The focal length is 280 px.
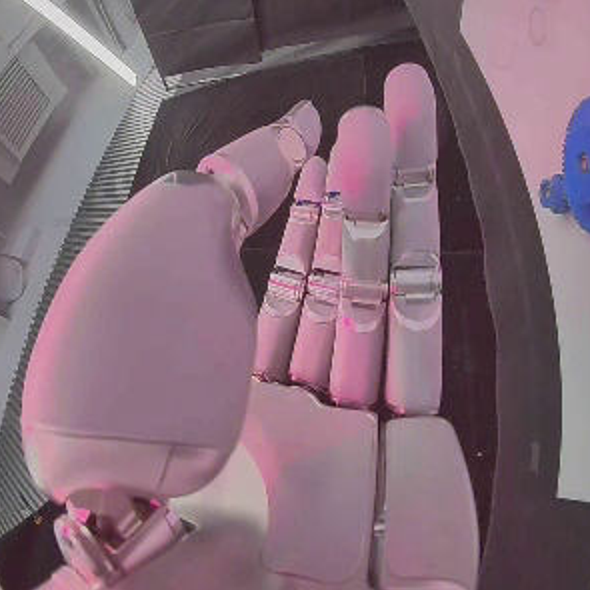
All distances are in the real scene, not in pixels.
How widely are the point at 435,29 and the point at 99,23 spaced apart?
2534mm

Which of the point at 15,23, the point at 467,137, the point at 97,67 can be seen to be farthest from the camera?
the point at 97,67

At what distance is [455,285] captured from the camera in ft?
2.28

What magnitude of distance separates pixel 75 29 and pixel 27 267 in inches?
44.64

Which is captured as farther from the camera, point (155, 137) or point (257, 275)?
point (155, 137)

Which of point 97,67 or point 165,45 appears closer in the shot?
point 165,45

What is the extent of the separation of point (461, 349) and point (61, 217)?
1850 millimetres

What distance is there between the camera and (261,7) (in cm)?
84.7

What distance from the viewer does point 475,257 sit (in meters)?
0.70

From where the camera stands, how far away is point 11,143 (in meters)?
0.92

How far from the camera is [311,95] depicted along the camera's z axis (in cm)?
93.9

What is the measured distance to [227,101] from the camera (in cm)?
105.1

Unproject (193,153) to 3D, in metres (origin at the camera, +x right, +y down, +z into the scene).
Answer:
(-0.415, -0.467, 0.989)

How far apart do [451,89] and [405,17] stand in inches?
35.30

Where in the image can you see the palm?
[323,493]

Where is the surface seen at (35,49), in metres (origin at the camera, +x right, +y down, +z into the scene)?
(-1.686, -1.250, 0.882)

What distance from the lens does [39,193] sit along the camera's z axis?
1120 mm

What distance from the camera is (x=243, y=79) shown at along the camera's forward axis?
1.08 metres
